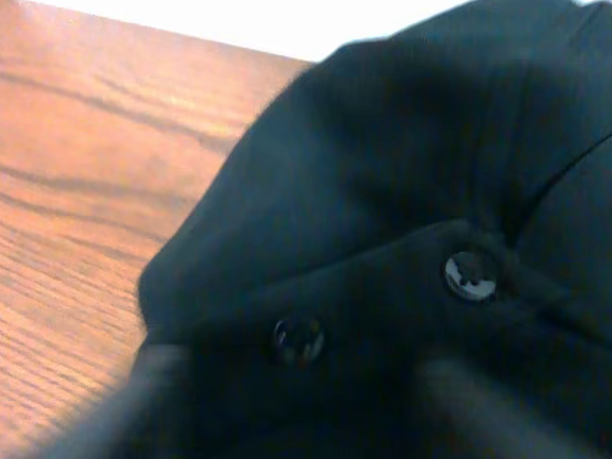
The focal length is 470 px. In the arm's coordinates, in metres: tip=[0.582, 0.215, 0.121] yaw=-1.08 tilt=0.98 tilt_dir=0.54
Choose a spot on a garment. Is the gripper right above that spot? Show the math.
Garment: at (337, 222)
Going straight down, the gripper lands at: (290, 374)
Error right in the picture ~ 0.012 m
Error up in the picture ~ 0.040 m
Picture right, in the arm's axes = (cos(yaw), sin(yaw)) = (cos(-1.08), sin(-1.08)) = (0.471, -0.882)
Picture up, in the arm's axes = (-sin(yaw), cos(yaw)) = (0.882, 0.471)
Move = error right * picture right + error up * picture up = 0.012 * (0.471, -0.882) + 0.040 * (0.882, 0.471) = (0.041, 0.008) m
Target = tip + move = (0.582, 0.215) + (0.041, 0.008) = (0.623, 0.223) m
Length of the move = sqrt(0.041**2 + 0.008**2) = 0.042 m
Lined up (within 0.02 m)? 0.042 >= 0.02, so no
